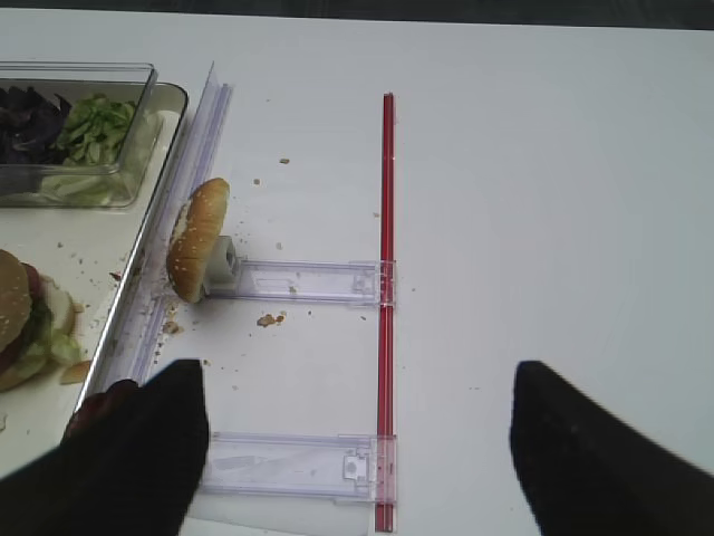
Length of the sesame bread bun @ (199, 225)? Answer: 3.1 in.
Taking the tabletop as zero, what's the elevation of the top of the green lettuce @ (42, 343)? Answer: 1.1 in.
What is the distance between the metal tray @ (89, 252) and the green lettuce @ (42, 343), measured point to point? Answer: 3.5 in.
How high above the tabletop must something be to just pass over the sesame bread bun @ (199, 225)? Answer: 3.4 in.
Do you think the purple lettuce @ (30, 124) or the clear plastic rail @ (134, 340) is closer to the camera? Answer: The clear plastic rail.
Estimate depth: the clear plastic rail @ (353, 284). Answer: 16.1 in.
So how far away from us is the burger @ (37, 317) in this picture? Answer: 14.2 in.
